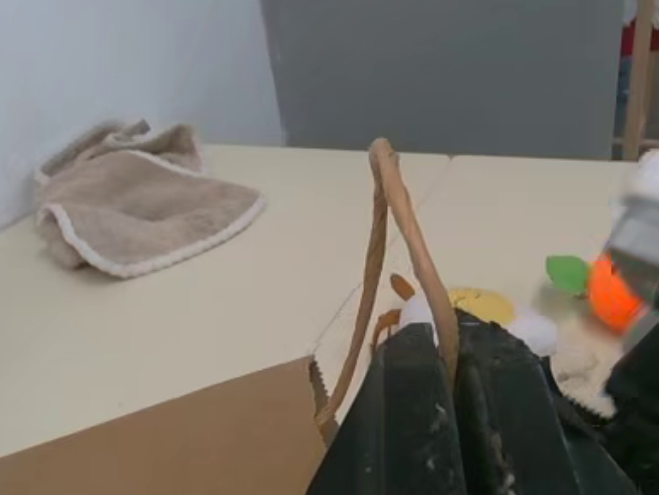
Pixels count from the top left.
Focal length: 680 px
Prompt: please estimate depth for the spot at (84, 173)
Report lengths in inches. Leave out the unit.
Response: 24.9

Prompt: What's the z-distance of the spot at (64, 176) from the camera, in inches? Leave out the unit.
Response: 24.9

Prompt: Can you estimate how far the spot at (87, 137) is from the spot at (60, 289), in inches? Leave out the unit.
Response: 8.6

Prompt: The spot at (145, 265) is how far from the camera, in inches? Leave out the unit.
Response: 21.9

